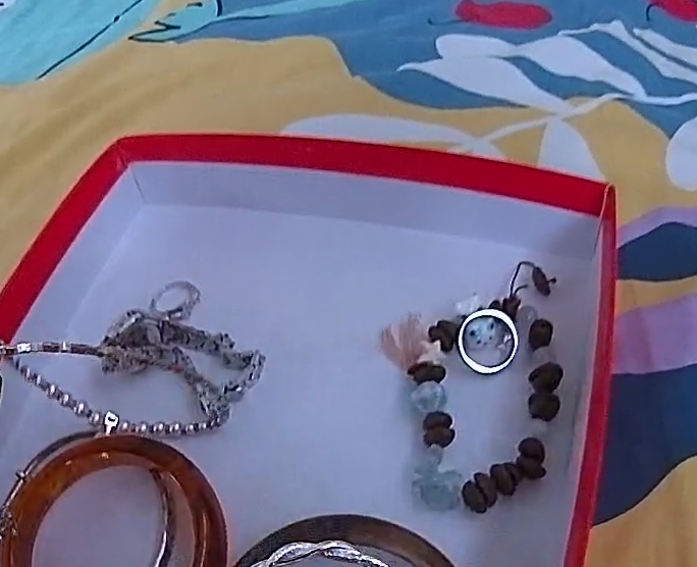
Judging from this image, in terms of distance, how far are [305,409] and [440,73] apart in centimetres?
20.7

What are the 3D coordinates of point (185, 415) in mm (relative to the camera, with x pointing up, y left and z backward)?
(-43, 55, -205)

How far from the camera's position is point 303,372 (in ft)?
0.693

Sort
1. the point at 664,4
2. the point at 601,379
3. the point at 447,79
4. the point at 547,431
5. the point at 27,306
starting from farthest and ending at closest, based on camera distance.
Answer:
the point at 664,4 → the point at 447,79 → the point at 27,306 → the point at 547,431 → the point at 601,379

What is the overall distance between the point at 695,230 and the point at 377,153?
0.433 feet

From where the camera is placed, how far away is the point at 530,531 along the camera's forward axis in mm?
162

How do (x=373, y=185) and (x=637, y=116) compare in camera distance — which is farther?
(x=637, y=116)

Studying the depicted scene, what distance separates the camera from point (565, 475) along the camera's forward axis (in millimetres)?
170

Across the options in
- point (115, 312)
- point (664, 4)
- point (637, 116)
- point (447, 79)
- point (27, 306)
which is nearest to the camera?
point (27, 306)

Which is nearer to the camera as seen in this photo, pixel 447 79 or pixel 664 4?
pixel 447 79

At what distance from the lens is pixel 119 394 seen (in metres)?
0.214

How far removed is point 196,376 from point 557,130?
0.653 feet

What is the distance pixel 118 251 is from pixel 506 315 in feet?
0.546

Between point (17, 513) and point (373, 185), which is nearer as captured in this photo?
point (17, 513)

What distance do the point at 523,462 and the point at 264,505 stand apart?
3.12 inches

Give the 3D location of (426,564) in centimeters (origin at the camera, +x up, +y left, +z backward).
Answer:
(-7.6, -2.2, -16.0)

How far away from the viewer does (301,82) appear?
13.15 inches

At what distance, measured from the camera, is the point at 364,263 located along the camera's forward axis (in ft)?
0.790

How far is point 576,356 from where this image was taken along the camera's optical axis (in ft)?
0.634

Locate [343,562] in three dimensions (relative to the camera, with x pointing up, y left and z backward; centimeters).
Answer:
(-7.8, 0.1, -16.6)

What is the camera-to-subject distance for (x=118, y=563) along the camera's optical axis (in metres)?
0.171

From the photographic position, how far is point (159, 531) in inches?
6.99

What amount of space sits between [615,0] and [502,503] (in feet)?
1.249
